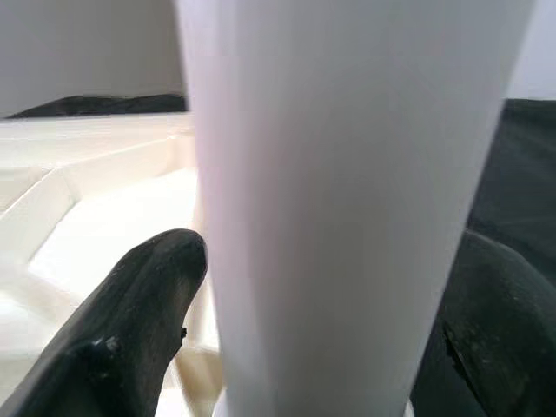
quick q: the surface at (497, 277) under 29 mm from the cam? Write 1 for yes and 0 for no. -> 0
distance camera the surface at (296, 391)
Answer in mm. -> The surface at (296, 391) sits about 64 mm away.
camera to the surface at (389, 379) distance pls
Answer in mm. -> 69 mm or so.
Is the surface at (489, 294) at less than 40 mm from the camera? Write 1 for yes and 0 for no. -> 0
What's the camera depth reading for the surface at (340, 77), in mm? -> Somewhere near 44 mm.
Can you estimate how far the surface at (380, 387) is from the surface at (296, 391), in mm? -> Around 17 mm, point to point.
